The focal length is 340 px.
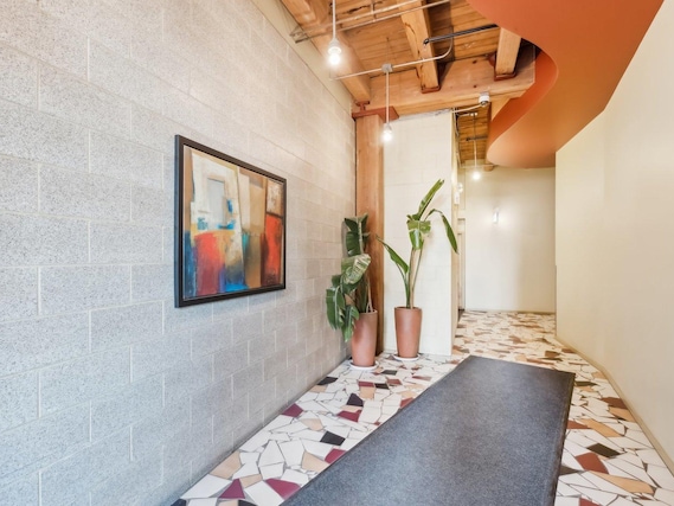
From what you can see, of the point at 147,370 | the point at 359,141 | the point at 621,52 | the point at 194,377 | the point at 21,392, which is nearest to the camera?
the point at 21,392

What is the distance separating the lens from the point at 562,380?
141 inches

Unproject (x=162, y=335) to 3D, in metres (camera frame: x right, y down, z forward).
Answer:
(-0.85, 0.41, 1.64)

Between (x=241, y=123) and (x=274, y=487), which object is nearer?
(x=274, y=487)

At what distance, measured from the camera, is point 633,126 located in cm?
294

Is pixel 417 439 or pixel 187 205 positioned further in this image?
pixel 417 439

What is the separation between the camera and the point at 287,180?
278 centimetres

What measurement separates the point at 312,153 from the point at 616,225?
9.55 feet

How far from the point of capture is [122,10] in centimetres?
144

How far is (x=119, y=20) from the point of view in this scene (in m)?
1.43

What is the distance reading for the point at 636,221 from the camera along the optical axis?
2823 millimetres

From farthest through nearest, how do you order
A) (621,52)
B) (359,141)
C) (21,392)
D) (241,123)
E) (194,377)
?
(359,141) > (621,52) > (241,123) > (194,377) > (21,392)

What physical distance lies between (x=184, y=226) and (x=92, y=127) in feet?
1.86

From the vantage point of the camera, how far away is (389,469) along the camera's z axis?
2043mm

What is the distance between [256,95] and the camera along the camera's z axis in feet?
7.83

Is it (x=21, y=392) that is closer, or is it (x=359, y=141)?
(x=21, y=392)

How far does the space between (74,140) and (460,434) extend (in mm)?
2810

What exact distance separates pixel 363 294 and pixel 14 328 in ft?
10.6

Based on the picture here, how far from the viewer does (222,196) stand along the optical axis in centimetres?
198

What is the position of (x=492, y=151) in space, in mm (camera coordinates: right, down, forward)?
(2305, -1523, 5247)

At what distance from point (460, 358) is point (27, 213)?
4.30m

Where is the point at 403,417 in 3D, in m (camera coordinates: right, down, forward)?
(0.51, 1.28, 2.70)

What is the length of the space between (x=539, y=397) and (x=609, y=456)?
87 centimetres
